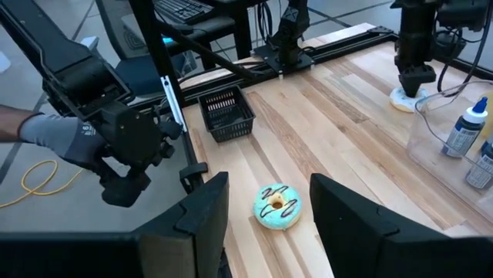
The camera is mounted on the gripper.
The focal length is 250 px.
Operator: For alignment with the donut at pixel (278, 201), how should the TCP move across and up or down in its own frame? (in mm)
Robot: Right 42 millimetres and down 192 millimetres.
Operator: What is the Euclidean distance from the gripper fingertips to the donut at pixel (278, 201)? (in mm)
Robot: 334 millimetres.
